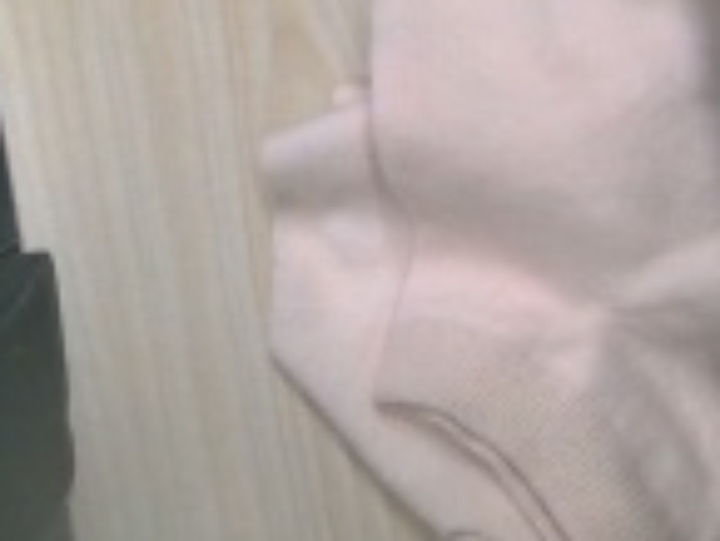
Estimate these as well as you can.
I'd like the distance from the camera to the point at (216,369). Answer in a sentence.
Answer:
The z-distance from the camera to the point at (216,369) is 23.5 cm.
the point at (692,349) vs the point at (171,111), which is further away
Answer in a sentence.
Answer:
Checking the point at (692,349) against the point at (171,111), the farther from the camera turns out to be the point at (171,111).
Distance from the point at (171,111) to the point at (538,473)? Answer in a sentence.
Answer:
A straight line from the point at (538,473) to the point at (171,111) would be 11.7 cm long.
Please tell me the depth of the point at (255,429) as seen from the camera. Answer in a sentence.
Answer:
The image puts the point at (255,429) at a depth of 23.0 cm.
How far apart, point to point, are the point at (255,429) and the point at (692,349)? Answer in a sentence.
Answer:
Measured point to point, the point at (255,429) and the point at (692,349) are 9.1 cm apart.
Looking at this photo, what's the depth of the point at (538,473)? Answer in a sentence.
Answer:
The z-distance from the camera to the point at (538,473) is 21.2 cm.
